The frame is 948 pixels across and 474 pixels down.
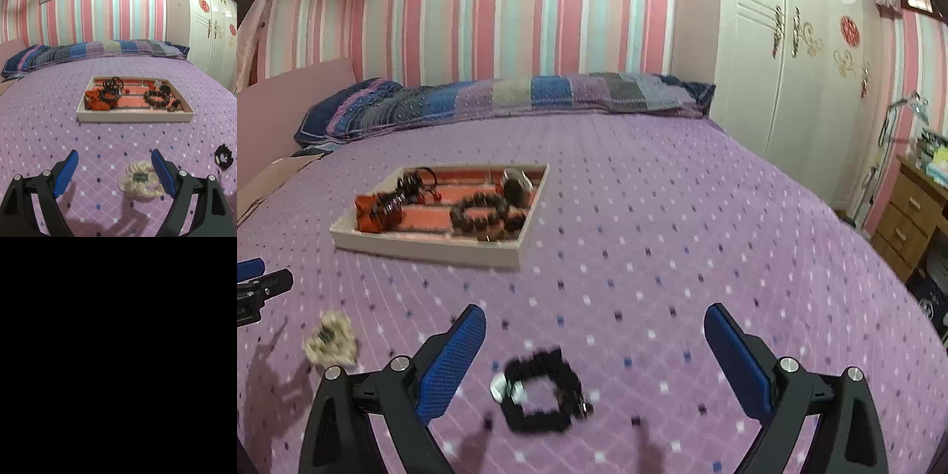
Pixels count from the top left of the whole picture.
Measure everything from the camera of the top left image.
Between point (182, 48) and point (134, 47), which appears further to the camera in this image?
point (182, 48)

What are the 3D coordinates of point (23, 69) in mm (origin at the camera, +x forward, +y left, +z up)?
(805, 1025, 544)

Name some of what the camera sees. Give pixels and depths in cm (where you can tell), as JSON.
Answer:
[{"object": "black scrunchie", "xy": [223, 159]}, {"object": "striped pillow", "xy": [95, 50], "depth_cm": 88.9}, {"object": "orange scrunchie", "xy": [98, 102], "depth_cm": 31.3}, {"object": "shallow white tray", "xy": [134, 116], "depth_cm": 27.9}, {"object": "cream scrunchie", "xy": [140, 179], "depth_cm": 16.3}, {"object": "brown bead bracelet", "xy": [157, 96]}]

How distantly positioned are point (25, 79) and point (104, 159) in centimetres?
94.8

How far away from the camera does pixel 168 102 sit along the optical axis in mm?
350

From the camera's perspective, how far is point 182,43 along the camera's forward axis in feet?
3.328

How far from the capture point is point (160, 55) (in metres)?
0.989

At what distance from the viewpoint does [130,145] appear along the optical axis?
0.238 m

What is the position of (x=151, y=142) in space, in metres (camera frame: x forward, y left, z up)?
(0.244, -0.076, -0.054)

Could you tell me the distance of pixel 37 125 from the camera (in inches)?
11.01

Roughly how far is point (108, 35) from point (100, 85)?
1.345 m

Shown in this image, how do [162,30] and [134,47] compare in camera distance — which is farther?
[162,30]

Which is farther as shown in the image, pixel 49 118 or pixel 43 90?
pixel 43 90

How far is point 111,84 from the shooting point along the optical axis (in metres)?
0.383

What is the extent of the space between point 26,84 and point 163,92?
34.06 inches

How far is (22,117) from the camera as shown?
0.305 metres

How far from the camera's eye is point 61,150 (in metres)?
0.219

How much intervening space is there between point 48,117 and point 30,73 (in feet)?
3.069
